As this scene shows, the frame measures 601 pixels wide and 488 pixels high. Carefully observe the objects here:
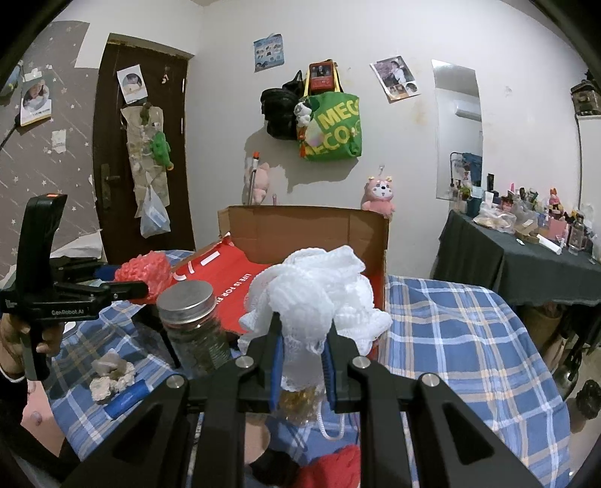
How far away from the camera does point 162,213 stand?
1.23 m

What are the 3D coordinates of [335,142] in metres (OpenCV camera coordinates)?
(0.174, -0.595, 1.046)

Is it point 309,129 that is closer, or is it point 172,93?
point 309,129

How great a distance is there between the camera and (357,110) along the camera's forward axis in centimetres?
99.3

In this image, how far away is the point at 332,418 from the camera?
191 millimetres

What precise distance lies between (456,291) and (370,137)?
1.04 m

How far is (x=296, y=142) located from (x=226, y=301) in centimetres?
115.8

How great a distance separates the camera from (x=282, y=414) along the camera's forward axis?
0.20 metres

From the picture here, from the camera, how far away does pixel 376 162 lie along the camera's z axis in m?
1.15

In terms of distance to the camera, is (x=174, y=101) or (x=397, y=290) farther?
(x=174, y=101)

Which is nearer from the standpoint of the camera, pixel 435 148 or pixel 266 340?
pixel 266 340

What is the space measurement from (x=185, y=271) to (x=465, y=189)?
1.30m

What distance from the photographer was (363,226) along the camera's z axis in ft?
1.39

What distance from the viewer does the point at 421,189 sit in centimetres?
112.5

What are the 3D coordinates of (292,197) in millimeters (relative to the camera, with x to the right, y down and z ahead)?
(-56, -391, 1385)

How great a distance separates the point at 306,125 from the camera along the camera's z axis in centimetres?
103.2

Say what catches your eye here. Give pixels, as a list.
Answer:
- cluttered dark table [526,258]
- white mesh bath pouf [315,292]

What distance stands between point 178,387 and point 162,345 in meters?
0.22
